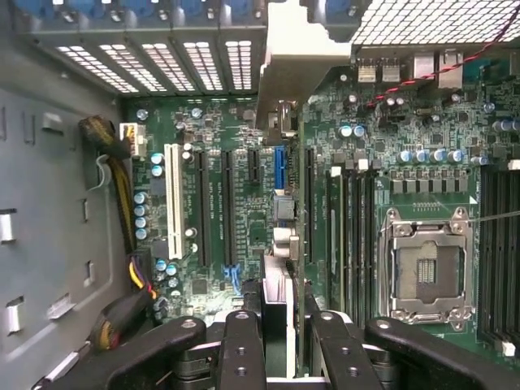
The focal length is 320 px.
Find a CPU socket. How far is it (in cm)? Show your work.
Location: (425, 268)
Opposite edges: (424, 220), (426, 323)
Span in pixels = sqrt((426 - 424)^2 + (323 - 220)^2) = 103 px
Real span ≈ 8.4 cm
Depth = focal length * real span / span in pixels = 320 * 8.4 / 103 = 26.1 cm
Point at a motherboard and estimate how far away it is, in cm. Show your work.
Location: (403, 168)
Opposite edges: (135, 213), (506, 213)
Span in pixels = 506 - 135 = 371 px
Real span ≈ 28.9 cm
Depth = focal length * real span / span in pixels = 320 * 28.9 / 371 = 24.9 cm
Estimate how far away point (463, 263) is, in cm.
25.4
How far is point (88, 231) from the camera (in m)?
0.195
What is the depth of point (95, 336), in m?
0.185
